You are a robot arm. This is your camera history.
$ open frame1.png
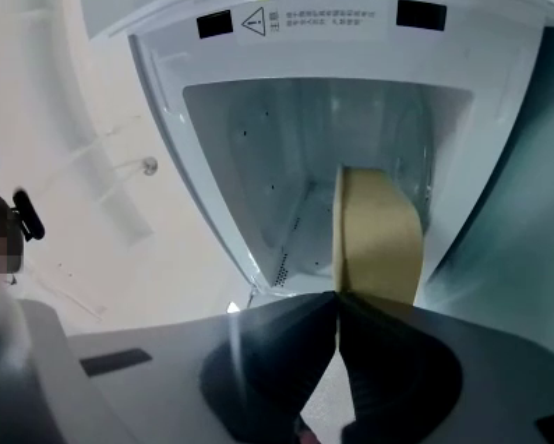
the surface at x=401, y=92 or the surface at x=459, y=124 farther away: The surface at x=401, y=92
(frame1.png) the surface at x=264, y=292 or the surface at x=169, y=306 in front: The surface at x=264, y=292
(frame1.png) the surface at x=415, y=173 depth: 179 mm
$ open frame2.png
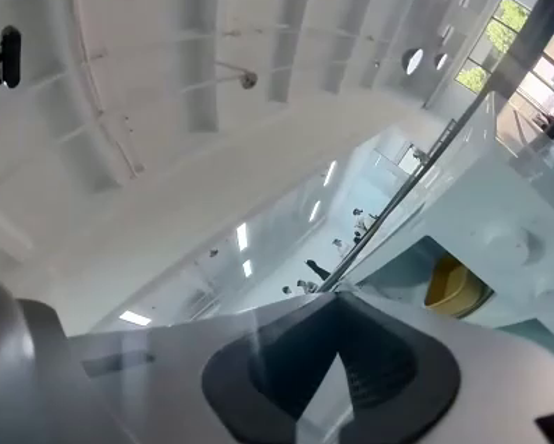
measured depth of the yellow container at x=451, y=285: 319 mm
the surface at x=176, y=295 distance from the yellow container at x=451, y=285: 5148 mm
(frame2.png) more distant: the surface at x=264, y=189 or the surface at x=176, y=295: The surface at x=176, y=295
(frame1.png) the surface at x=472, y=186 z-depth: 97 mm
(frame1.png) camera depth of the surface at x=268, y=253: 308 mm
